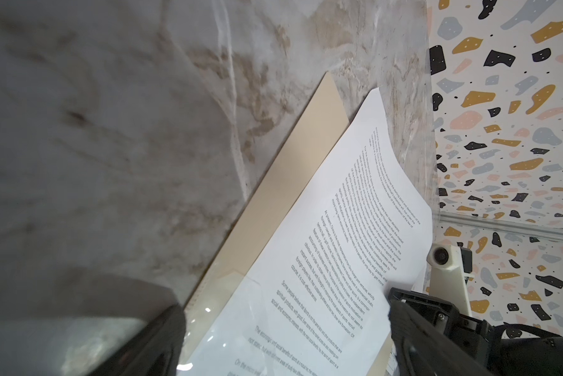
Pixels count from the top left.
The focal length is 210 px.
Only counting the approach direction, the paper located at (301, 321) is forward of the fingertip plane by 5.0 cm.
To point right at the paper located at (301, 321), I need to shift 1.4 cm right and 7.4 cm down.
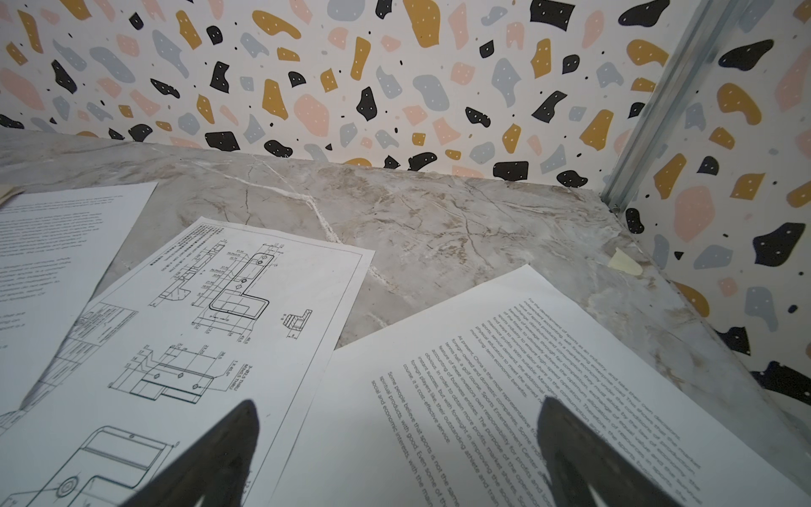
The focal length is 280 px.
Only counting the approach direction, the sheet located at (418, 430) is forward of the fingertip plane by 4.9 cm.
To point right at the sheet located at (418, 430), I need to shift 1.3 cm right and 8.4 cm down.
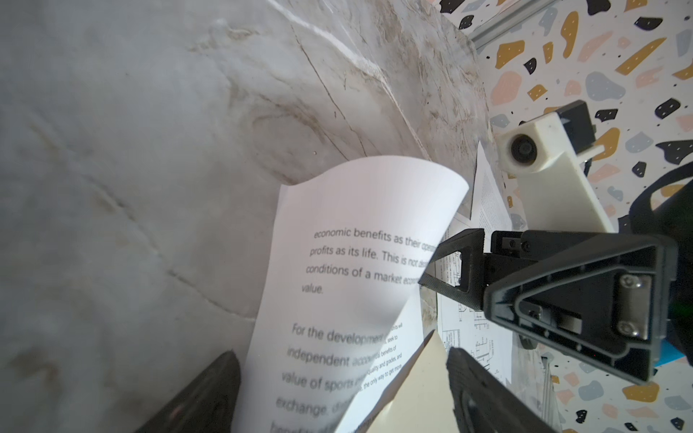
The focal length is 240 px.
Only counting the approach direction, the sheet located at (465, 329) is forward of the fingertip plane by 12.9 cm.
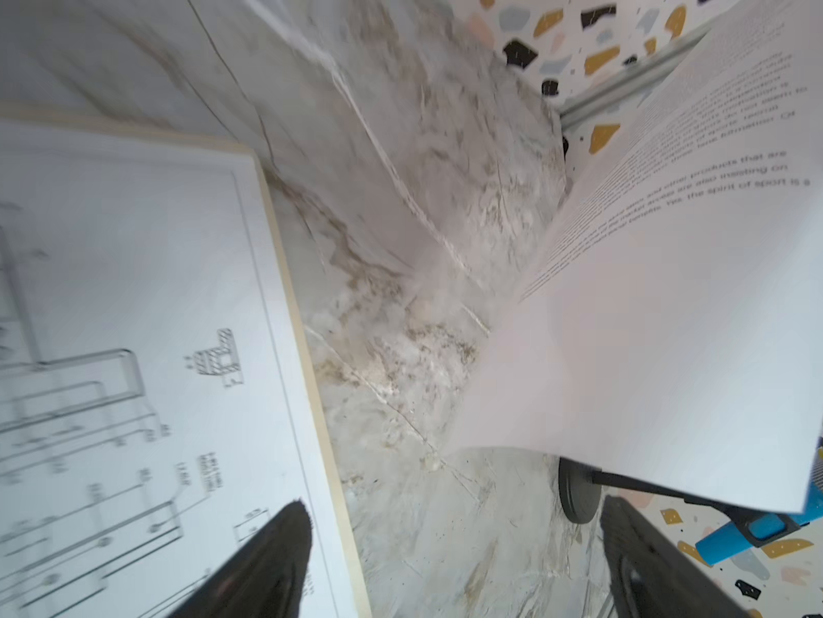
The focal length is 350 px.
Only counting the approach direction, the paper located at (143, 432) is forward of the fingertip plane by 5.8 cm.
